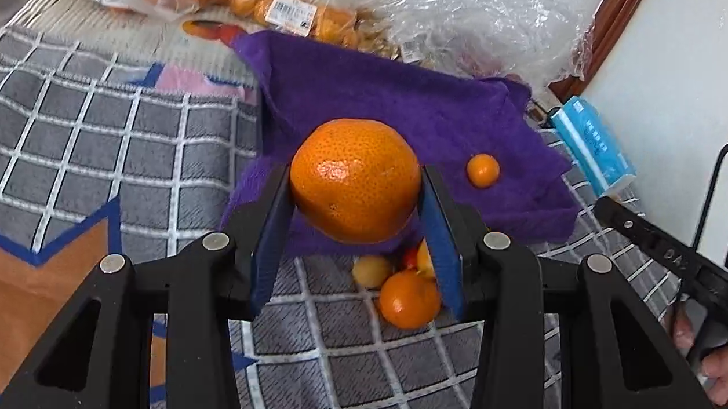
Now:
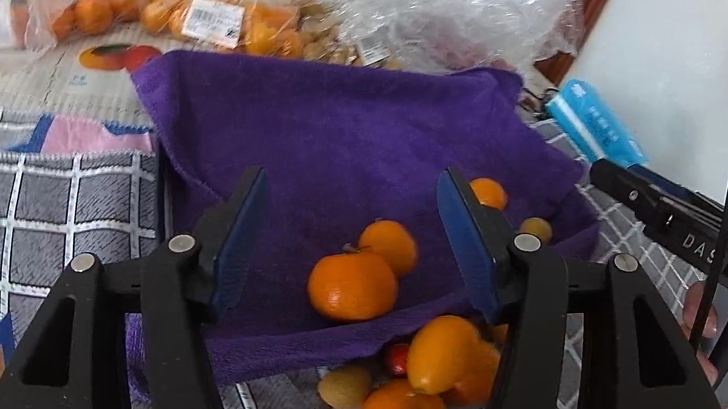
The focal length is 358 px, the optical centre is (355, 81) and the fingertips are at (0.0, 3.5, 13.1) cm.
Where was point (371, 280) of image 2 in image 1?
[388, 212]
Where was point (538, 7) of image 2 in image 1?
[544, 30]
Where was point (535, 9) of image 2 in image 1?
[540, 32]
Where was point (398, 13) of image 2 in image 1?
[434, 25]
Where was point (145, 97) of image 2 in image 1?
[248, 58]
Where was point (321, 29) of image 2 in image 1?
[374, 31]
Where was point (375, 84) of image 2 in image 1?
[412, 76]
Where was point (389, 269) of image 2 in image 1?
[402, 207]
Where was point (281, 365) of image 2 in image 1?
[328, 249]
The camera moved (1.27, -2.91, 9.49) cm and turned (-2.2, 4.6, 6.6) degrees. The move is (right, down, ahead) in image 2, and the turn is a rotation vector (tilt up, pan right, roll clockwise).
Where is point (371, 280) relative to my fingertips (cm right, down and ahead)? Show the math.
Match in image 1: (388, 212)
Lens distortion: too large to triangulate
Depth by eye ≈ 14.6 cm
Right of the camera ≈ 0.8 cm
Down from the camera ≈ 9.1 cm
From the fingertips = (right, down, depth) - fingertips = (0.8, 9.1, 14.6) - (0.0, 3.5, 13.1) = (0.8, 5.6, 1.5) cm
Is that point where the fingertips would close? no
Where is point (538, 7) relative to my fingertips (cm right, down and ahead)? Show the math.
Match in image 1: (544, 30)
Lens distortion: too large to triangulate
Depth by eye ≈ 28.2 cm
Right of the camera ≈ 16.3 cm
Down from the camera ≈ -6.6 cm
From the fingertips = (right, down, depth) - fingertips = (16.3, -6.6, 28.2) - (0.0, 3.5, 13.1) = (16.3, -10.1, 15.1) cm
Is that point where the fingertips would close? no
